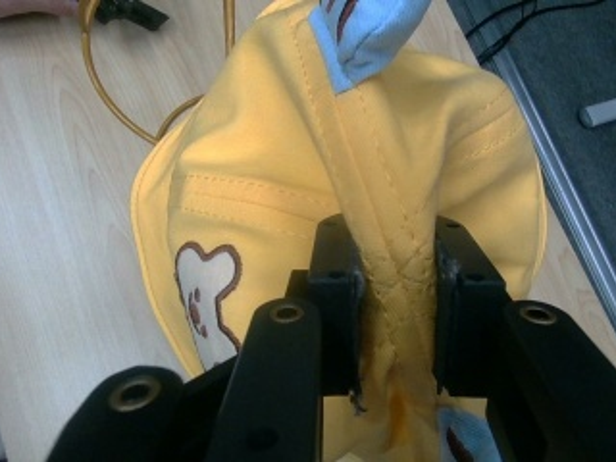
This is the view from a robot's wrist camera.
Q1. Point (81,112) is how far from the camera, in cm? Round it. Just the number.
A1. 43

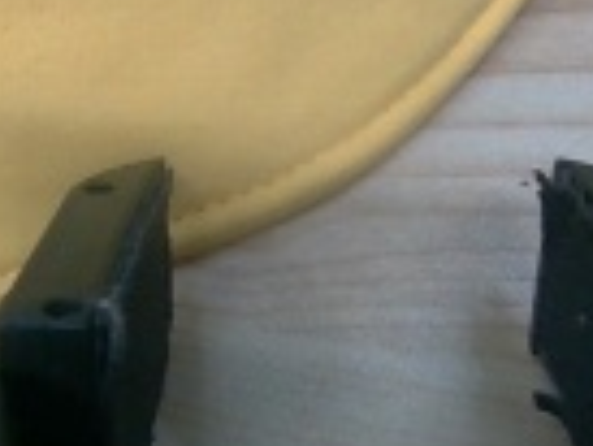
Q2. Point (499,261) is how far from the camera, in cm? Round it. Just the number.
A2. 12

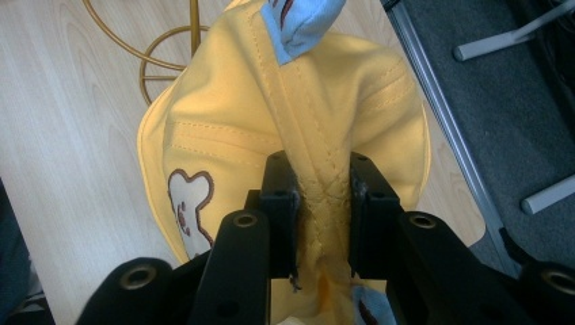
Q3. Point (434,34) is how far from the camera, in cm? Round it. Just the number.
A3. 133

